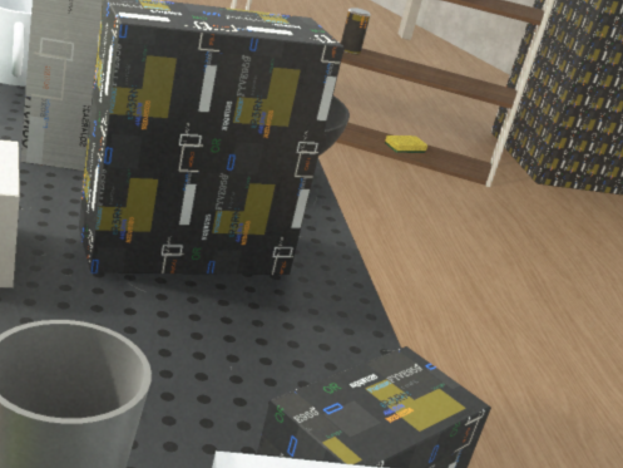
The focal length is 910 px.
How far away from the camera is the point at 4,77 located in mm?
960

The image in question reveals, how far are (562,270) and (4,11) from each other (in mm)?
1705

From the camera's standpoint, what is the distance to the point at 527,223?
2531mm

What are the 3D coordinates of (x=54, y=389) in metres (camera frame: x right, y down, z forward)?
(-0.121, 0.073, 0.422)

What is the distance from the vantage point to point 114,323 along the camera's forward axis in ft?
2.032

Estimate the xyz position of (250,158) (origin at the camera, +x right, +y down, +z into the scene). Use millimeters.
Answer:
(-45, -55, 667)

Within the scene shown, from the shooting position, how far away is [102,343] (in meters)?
0.414

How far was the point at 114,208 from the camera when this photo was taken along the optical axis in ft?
2.129

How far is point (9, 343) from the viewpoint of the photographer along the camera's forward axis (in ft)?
1.297

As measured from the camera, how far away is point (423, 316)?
1958 millimetres

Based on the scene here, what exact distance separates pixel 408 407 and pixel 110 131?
0.280 meters

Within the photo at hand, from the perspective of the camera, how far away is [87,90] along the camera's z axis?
0.782 meters

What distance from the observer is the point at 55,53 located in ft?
2.506

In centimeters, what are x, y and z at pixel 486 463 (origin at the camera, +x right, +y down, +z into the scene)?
(29.8, 39.1, 156.5)

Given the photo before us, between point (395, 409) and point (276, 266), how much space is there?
0.844 feet
